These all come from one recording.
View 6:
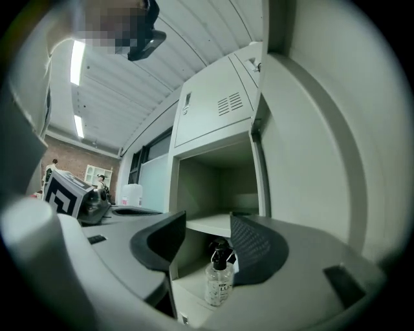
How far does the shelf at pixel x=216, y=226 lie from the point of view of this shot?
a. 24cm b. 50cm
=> a.
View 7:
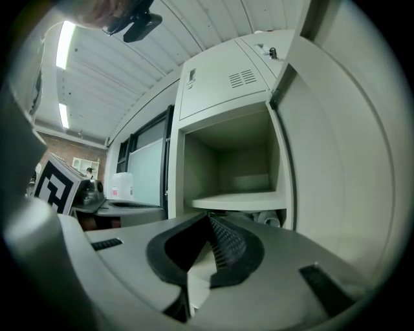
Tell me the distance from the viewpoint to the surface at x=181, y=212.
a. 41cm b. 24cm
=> b.
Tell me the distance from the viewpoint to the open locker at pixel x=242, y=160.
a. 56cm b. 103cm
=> a.
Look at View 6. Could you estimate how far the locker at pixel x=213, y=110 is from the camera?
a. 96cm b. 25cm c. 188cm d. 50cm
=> b.
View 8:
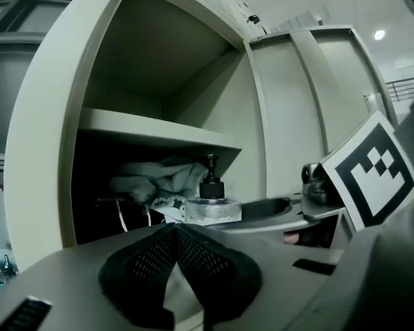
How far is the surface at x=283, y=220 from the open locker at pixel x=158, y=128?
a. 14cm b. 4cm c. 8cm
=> a.
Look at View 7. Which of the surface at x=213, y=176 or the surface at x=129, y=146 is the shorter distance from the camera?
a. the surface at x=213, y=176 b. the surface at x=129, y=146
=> a.
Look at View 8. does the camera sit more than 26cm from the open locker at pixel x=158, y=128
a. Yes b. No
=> b.
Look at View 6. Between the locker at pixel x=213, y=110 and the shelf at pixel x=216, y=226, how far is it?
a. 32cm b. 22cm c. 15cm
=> a.
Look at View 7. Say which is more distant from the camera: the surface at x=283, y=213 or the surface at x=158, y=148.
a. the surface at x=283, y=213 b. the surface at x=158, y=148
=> b.
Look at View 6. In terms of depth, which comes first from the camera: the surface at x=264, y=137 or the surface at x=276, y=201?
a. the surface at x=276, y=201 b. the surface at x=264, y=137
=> a.
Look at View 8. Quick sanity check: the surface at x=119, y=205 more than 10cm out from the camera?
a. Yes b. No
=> a.
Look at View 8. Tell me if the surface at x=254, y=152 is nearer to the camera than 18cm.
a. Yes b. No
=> b.
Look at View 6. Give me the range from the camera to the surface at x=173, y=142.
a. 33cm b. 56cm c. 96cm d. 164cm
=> a.
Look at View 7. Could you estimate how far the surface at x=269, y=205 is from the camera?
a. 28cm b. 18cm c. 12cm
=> b.
